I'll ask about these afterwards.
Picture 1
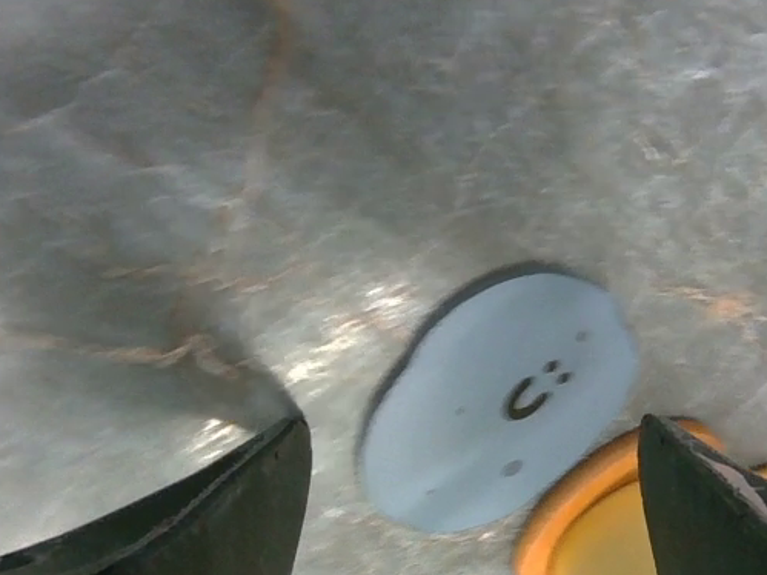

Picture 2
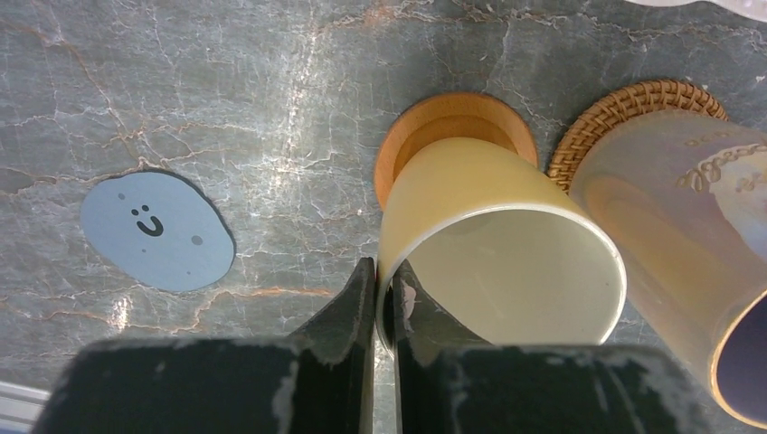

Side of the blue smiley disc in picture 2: left.
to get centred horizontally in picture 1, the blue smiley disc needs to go left.
